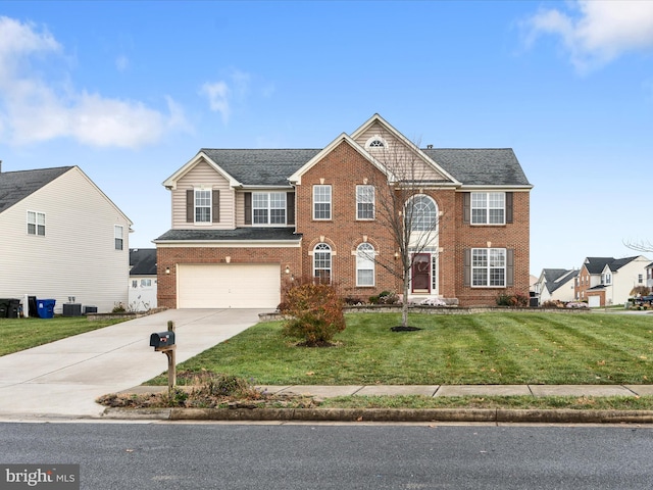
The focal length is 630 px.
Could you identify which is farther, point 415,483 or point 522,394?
point 522,394

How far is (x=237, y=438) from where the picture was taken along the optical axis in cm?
854

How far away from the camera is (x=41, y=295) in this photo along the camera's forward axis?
115 feet

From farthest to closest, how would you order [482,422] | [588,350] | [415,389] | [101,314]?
[101,314]
[588,350]
[415,389]
[482,422]

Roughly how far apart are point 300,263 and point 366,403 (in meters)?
20.8

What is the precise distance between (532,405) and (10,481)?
7.15m

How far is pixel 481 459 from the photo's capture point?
23.7 feet

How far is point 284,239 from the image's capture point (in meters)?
30.2

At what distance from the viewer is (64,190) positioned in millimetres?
37281

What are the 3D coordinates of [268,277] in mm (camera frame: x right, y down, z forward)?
(-2795, 1558, 30688)

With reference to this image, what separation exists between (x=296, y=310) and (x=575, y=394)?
8.50 metres

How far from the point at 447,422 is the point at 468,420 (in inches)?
12.5

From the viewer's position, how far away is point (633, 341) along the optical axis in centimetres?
1698

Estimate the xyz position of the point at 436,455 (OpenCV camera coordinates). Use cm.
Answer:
(129, 247, 743)

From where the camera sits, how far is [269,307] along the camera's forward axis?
30.5 m

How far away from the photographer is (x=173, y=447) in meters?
8.02

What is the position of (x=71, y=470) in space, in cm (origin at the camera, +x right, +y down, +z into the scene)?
(-280, 248, 697)

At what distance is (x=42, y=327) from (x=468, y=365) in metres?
17.7

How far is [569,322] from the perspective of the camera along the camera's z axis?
22250 millimetres

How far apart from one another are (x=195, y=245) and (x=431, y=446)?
24.1 m

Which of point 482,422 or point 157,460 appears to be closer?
point 157,460

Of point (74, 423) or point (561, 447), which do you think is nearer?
point (561, 447)

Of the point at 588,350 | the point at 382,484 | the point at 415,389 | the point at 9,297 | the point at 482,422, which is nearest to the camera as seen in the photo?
the point at 382,484
